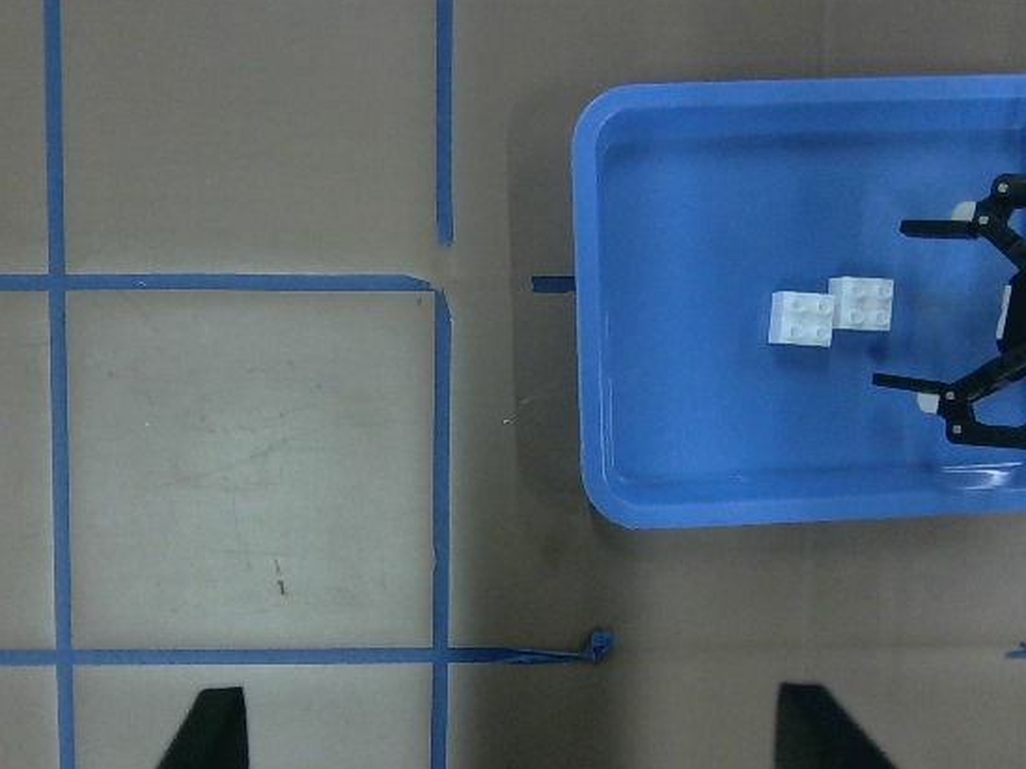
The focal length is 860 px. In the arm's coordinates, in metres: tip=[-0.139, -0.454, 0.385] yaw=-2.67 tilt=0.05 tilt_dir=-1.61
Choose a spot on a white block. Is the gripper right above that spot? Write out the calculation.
White block: pixel (803, 316)
Spot straight below the gripper: (453, 437)
Offset right in the picture ≈ 0.214 m
Offset up in the picture ≈ 0.075 m
Picture right, in the arm's axes = (cos(yaw), sin(yaw)) = (cos(-2.67), sin(-2.67)) = (-0.891, -0.454)
Picture up, in the arm's axes = (-sin(yaw), cos(yaw)) = (0.454, -0.891)
Move = offset right · picture right + offset up · picture up = 0.214 · (-0.891, -0.454) + 0.075 · (0.454, -0.891) = (-0.157, -0.164) m
Goal = tip + move = (-0.139, -0.454) + (-0.157, -0.164) = (-0.296, -0.618) m
Distance to move = √((-0.157)² + (-0.164)²) = 0.227 m
Lined up (within 0.02 m)? 0.227 ≥ 0.02, so no
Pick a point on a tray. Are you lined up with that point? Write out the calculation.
Tray: pixel (724, 195)
Spot straight below the gripper: (453, 437)
Offset right in the picture ≈ 0.172 m
Offset up in the picture ≈ 0.152 m
Picture right, in the arm's axes = (cos(yaw), sin(yaw)) = (cos(-2.67), sin(-2.67)) = (-0.891, -0.454)
Picture up, in the arm's axes = (-sin(yaw), cos(yaw)) = (0.454, -0.891)
Move = offset right · picture right + offset up · picture up = 0.172 · (-0.891, -0.454) + 0.152 · (0.454, -0.891) = (-0.084, -0.214) m
Goal = tip + move = (-0.139, -0.454) + (-0.084, -0.214) = (-0.223, -0.668) m
Distance to move = √((-0.084)² + (-0.214)²) = 0.230 m
Lined up (within 0.02 m)? 0.230 ≥ 0.02, so no
